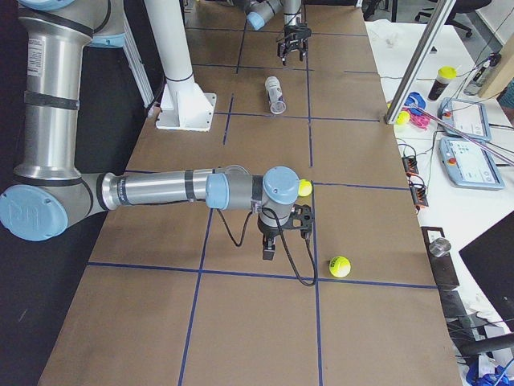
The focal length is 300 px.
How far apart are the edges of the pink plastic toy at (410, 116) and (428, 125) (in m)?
0.104
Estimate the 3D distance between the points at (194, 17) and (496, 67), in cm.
185.0
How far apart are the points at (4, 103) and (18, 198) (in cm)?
34.0
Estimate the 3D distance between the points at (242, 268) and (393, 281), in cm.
51.6
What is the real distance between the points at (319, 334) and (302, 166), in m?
0.663
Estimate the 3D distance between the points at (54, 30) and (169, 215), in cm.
73.5
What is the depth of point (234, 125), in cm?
143.2
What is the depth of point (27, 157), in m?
0.568
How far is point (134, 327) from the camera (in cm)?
91.9
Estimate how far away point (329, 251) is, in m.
1.062
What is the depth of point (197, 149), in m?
1.344
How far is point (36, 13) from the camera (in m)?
0.501
